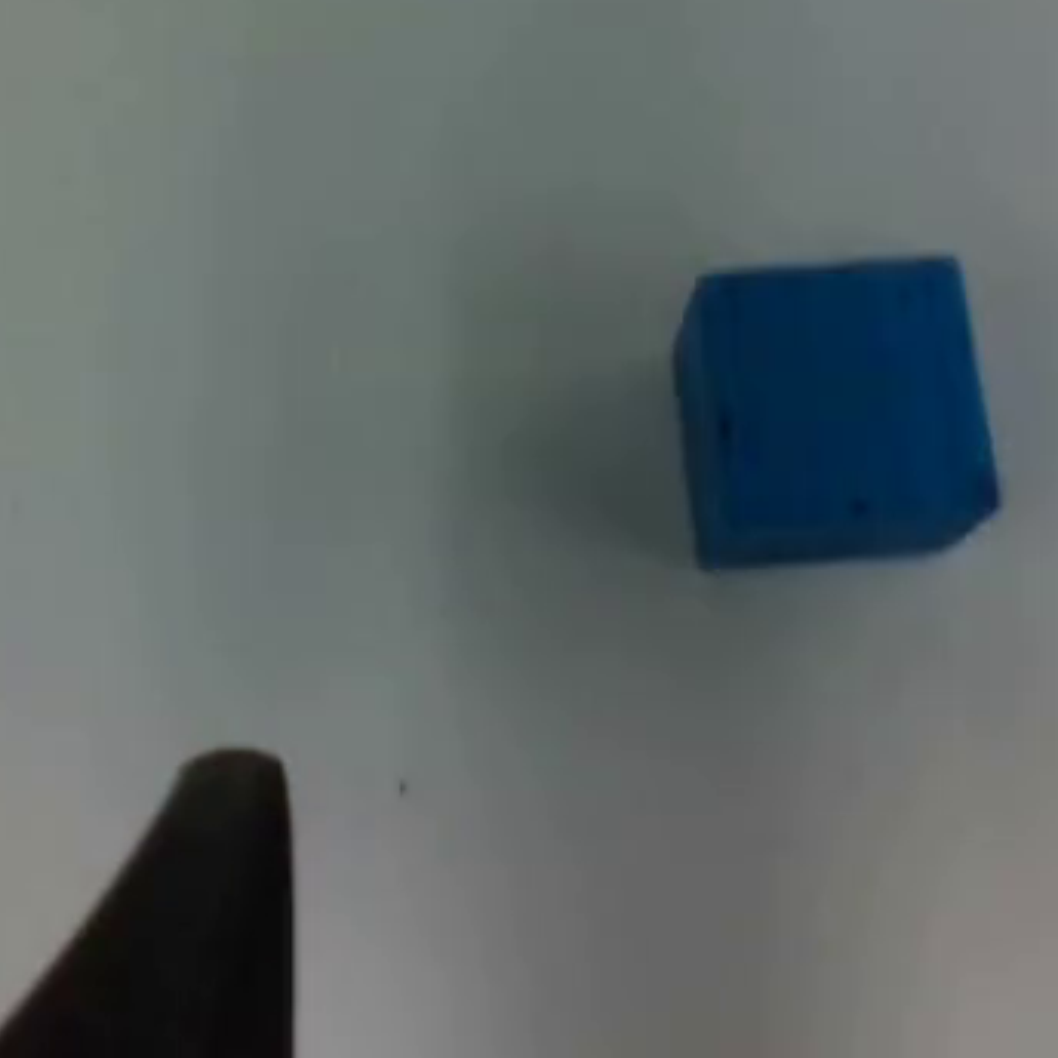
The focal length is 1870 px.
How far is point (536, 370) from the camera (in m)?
0.397
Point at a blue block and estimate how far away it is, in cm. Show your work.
Location: (828, 392)
Edge pixels: (822, 267), (848, 558)
Size in pixels = √((848 − 822)² + (558 − 267)²) = 292 px
True size ≈ 5.8 cm
Distance from the camera = focal length × true size / size in pixels = 1870 × 5.8 / 292 = 37.1 cm
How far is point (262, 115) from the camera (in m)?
0.418
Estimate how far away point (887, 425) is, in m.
0.338
